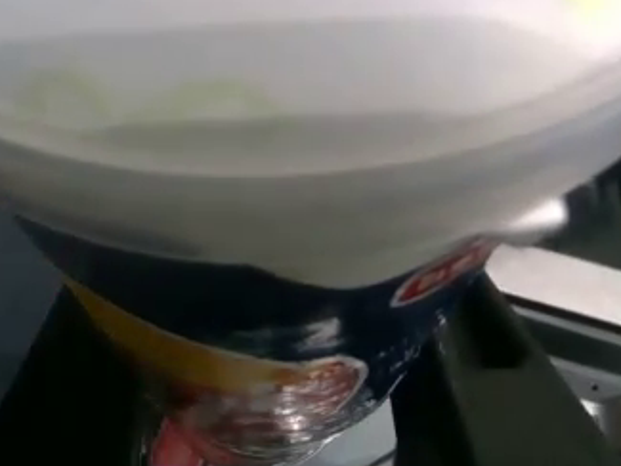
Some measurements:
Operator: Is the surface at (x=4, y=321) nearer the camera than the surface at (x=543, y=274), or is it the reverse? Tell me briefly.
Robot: It looks like the surface at (x=4, y=321) is nearer.
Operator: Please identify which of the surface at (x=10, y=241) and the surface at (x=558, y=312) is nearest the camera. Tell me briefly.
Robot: The surface at (x=10, y=241) is closest.
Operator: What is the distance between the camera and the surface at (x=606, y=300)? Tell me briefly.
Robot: Depth: 51.2 cm.
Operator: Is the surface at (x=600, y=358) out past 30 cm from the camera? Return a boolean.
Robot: True
